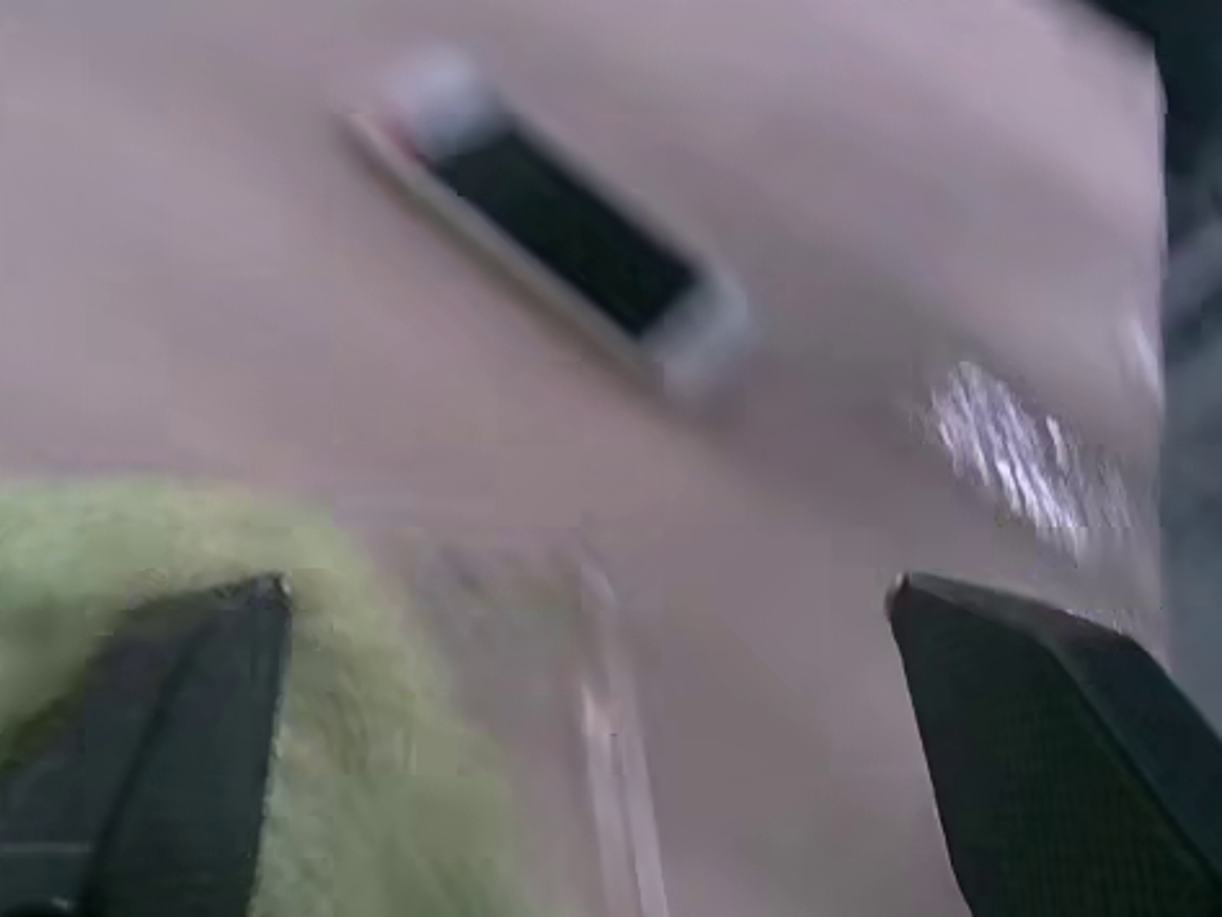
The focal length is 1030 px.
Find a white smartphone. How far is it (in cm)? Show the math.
Pixel: (662, 308)
Edges: (385, 81), (741, 372)
Apparent span = √((741 - 385)² + (372 - 81)²) = 460 px
Physical span ≈ 12.2 cm
Distance = focal length · physical span / apparent span = 1030 · 12.2 / 460 = 27.3 cm
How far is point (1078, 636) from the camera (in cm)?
7.7
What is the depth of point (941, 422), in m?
0.284
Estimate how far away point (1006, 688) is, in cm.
8.1
